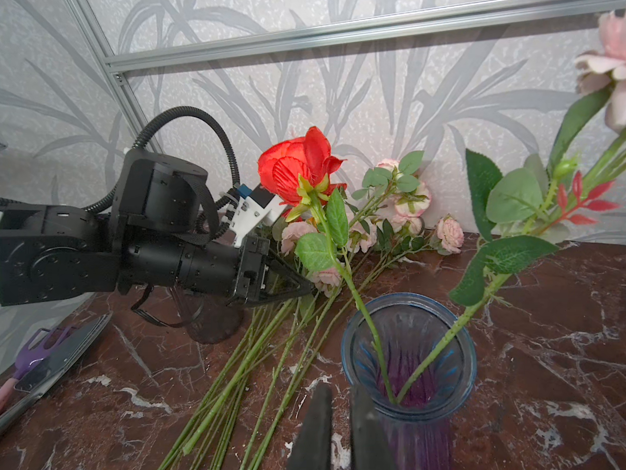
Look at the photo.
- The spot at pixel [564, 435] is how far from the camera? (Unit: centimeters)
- Around 32.7 centimeters.
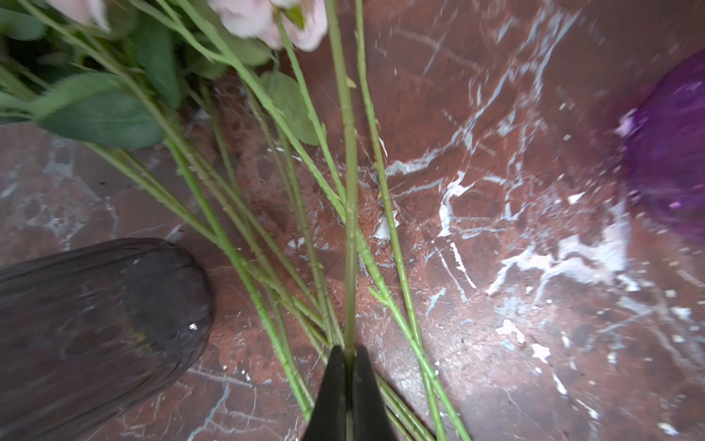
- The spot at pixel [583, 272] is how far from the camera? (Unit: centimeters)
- Around 15.7 centimeters.
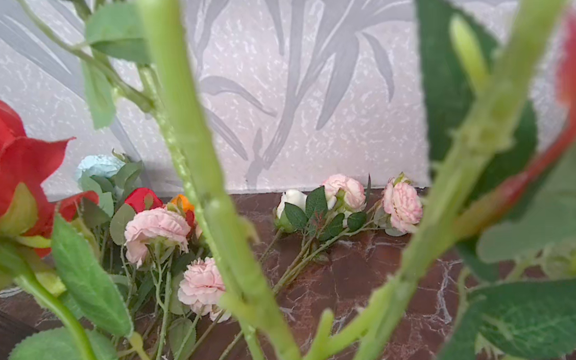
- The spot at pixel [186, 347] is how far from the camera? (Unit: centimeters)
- Around 41.1 centimeters.
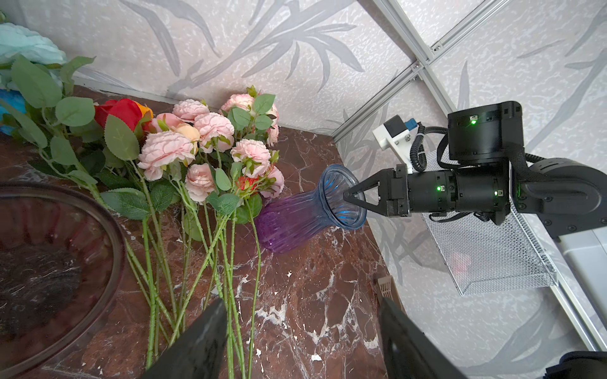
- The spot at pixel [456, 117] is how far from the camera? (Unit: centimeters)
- Around 26.8 centimeters.
